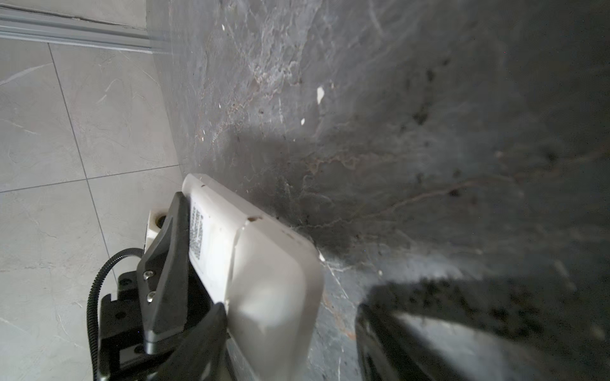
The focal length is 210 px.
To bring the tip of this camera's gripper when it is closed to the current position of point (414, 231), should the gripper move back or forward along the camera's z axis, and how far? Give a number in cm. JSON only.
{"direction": "back", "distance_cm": 2.1}

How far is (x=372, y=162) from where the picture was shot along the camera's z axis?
8.0 centimetres

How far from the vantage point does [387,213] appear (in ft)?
0.26

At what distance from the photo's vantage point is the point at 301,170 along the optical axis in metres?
0.12

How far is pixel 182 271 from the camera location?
0.447 feet

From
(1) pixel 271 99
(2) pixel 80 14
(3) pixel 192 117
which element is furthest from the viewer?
(2) pixel 80 14

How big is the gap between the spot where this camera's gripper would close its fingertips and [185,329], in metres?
0.09

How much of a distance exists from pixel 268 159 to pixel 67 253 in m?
0.57

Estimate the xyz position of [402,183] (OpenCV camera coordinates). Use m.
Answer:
(0.038, -0.003, 0.073)

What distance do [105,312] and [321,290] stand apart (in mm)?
161

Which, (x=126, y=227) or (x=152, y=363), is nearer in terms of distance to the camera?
(x=152, y=363)

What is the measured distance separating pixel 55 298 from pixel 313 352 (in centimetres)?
58.7

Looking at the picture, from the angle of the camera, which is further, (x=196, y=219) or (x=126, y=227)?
(x=126, y=227)

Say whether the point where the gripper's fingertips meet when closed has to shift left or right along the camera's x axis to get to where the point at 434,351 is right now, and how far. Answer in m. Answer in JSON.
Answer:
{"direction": "right", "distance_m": 0.052}

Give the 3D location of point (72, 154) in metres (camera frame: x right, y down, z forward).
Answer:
(-0.468, -0.074, 0.454)

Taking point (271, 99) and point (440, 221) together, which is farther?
point (271, 99)

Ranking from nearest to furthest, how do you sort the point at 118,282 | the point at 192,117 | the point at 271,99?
the point at 271,99 < the point at 118,282 < the point at 192,117

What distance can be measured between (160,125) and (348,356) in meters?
0.61

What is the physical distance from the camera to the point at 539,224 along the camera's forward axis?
0.05 metres

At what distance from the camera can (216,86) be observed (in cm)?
19.4

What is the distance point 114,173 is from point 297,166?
557mm

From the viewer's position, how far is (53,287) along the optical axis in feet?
1.43

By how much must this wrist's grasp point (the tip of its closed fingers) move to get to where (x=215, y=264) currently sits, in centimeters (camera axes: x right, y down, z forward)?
(-3.8, -1.6, 1.3)

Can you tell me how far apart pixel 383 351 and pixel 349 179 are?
0.06 meters

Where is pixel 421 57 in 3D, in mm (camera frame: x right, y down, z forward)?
(37, -36, 61)

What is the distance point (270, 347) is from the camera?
7.9cm

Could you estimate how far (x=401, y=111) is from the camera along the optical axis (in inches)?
2.68
